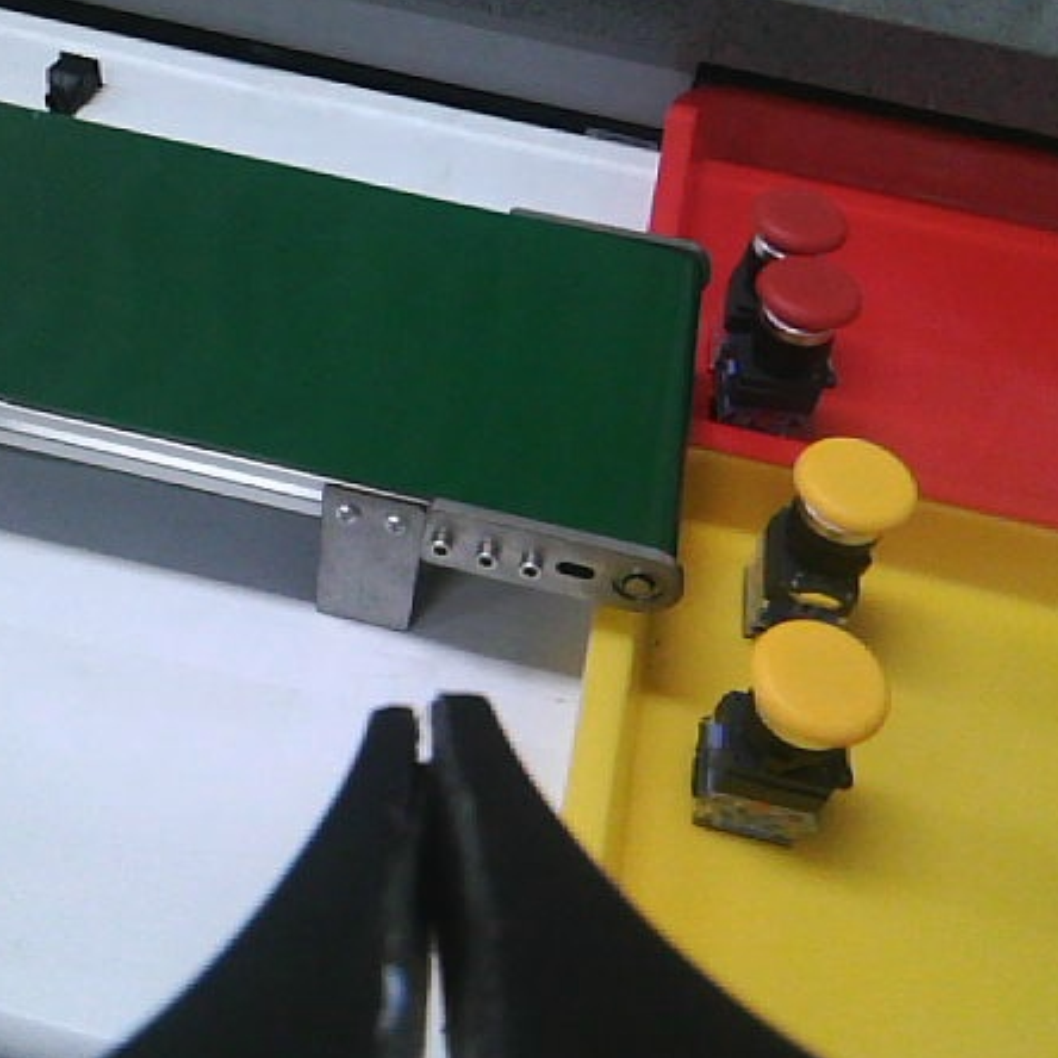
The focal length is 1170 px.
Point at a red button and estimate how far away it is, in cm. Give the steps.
Location: (794, 220)
Edges: (756, 222), (844, 222)
Size in pixels = 844 - 756 = 88 px
True size ≈ 3.4 cm
Depth = focal length × true size / size in pixels = 1170 × 3.4 / 88 = 45.2 cm
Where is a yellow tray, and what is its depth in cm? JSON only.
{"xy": [980, 911], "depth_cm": 36.0}
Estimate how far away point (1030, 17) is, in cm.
54.6
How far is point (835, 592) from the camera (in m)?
0.384
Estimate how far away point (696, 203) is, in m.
0.584
